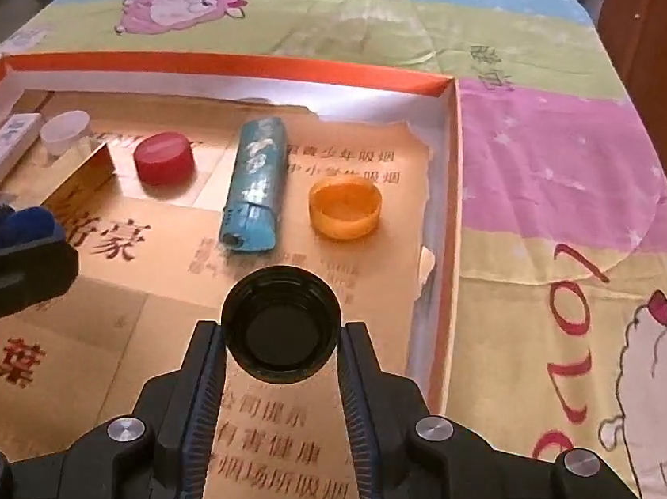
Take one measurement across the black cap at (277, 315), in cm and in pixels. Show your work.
Real size ≈ 3.0 cm
Opposite edges: (254, 272), (311, 375)
Apparent size = √((311 − 254)² + (375 − 272)²) = 118 px
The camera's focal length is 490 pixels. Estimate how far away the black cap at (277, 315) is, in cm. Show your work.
Depth = focal length × real size / apparent size = 490 × 3.0 / 118 = 12.5 cm
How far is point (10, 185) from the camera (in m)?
0.243
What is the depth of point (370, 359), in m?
0.104
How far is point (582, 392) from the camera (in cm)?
15.1
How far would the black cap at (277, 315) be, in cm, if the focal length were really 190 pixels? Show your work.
Depth = focal length × real size / apparent size = 190 × 3.0 / 118 = 4.8 cm
